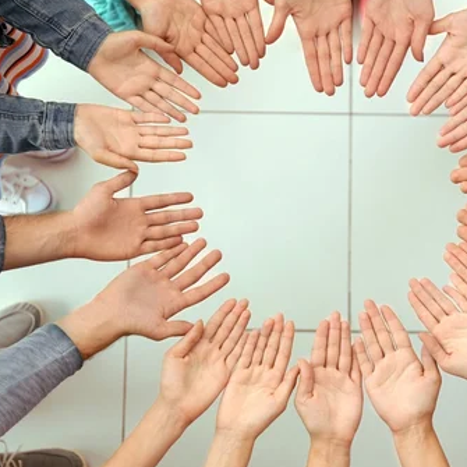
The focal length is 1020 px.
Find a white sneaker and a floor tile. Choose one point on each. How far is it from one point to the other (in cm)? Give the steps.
White sneaker: pixel (23, 193), depth ≈ 209.6 cm
Floor tile: pixel (404, 213), depth ≈ 213.5 cm
Gap across the image ≈ 79.2 cm
Depth gap = 213.5 − 209.6 = 3.9 cm
Total distance = √(gap across the image² + depth gap²) = √(79.2² + 3.9²) = 79.3 cm
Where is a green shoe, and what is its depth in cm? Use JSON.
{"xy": [112, 6], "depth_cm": 205.5}
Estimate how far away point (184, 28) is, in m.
1.876
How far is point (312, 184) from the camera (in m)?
2.143
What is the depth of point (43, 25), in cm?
175.2
